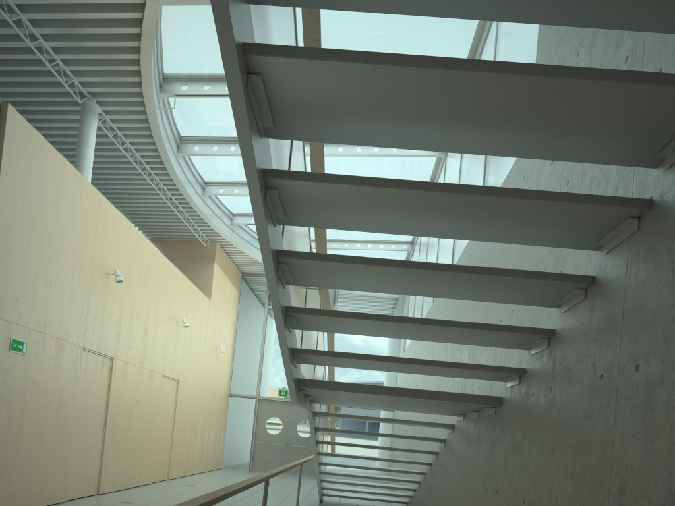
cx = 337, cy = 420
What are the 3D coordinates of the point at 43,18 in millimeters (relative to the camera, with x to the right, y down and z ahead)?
(-3079, -4205, 5858)

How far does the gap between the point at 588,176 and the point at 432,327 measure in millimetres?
1077

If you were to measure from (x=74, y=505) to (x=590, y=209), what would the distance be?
6.85 metres

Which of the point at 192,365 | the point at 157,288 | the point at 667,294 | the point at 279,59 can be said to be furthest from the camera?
the point at 192,365

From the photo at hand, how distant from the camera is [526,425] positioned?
348 centimetres

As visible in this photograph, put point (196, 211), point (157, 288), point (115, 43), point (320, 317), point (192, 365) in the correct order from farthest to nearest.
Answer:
1. point (192, 365)
2. point (196, 211)
3. point (157, 288)
4. point (115, 43)
5. point (320, 317)

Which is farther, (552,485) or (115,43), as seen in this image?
(115,43)

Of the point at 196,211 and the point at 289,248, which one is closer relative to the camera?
the point at 289,248

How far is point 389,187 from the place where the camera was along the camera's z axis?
2192 millimetres

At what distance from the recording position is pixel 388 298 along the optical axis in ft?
52.7

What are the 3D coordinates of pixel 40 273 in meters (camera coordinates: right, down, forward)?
(-3.31, -1.64, 6.23)

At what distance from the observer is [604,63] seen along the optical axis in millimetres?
2767

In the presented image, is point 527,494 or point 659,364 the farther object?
point 527,494

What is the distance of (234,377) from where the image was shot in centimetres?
1609

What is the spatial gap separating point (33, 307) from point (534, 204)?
5.73 m

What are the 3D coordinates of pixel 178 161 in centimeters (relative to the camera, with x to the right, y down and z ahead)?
(-268, -439, 947)

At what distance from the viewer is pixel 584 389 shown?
264cm

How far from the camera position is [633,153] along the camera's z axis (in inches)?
81.4

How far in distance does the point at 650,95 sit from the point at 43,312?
633cm

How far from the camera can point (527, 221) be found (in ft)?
7.79

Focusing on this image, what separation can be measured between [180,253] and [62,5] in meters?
7.54

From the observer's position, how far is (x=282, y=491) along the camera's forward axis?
11192mm

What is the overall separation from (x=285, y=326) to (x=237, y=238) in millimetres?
10802
